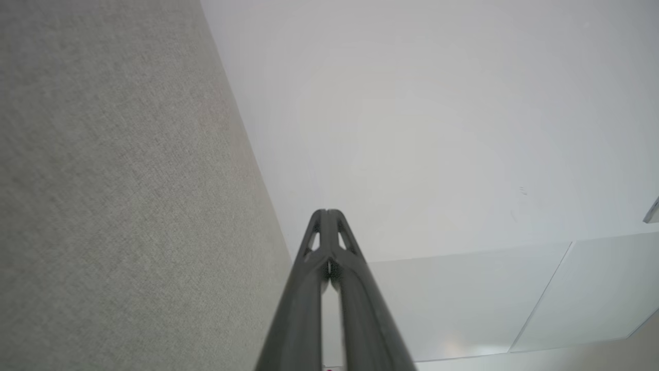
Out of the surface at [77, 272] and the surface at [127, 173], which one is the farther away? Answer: The surface at [127, 173] is deeper.
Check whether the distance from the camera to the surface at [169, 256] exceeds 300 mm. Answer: no
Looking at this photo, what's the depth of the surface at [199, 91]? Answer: Looks like 252 mm.
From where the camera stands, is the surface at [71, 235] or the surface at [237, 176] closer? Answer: Should be the surface at [71, 235].
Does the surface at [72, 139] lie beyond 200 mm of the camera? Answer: no
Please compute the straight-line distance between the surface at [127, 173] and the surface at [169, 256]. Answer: roughly 67 mm
